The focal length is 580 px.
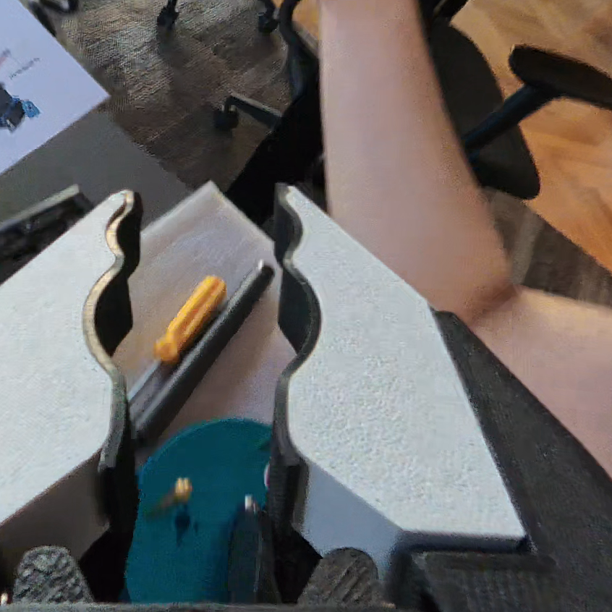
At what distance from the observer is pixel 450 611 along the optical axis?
0.063 meters

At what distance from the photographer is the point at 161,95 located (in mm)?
1493

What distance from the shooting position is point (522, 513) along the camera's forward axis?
72 mm

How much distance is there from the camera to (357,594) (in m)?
0.062

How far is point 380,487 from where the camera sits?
0.073 metres

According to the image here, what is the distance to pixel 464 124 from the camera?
4.031 ft

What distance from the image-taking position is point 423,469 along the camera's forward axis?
75 mm

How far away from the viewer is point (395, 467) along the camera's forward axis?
0.075m

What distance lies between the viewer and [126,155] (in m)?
0.409
